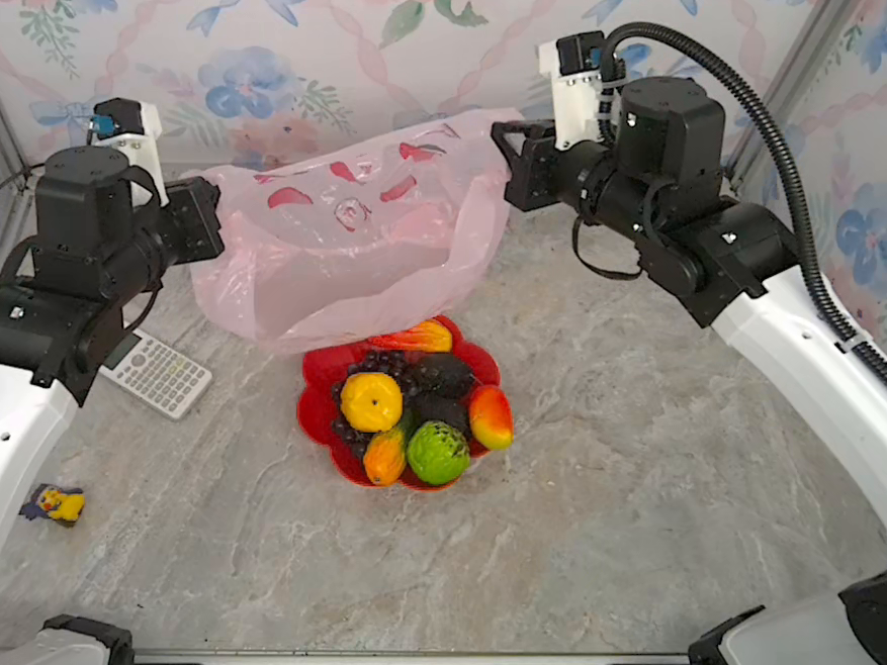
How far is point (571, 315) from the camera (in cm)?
107.3
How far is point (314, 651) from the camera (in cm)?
79.9
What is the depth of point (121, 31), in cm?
109.1
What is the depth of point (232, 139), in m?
1.25
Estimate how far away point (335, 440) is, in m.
0.91
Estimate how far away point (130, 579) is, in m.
0.84
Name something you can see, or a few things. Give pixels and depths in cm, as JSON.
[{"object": "red-yellow pear", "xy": [491, 413], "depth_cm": 88.0}, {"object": "green custard apple", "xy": [436, 452], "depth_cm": 83.0}, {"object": "yellow fruit", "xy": [371, 401], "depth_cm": 86.6}, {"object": "dark grape bunch", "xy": [396, 363], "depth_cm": 97.3}]
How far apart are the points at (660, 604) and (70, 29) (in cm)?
105.3
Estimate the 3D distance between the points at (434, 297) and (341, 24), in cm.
48.9
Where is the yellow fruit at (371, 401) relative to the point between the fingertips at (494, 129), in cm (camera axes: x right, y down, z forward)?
-11.2, 29.1, 13.5
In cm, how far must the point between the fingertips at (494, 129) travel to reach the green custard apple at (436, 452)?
35.6
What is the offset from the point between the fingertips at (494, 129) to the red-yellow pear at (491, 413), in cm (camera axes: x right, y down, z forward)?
2.8, 30.8, 14.9
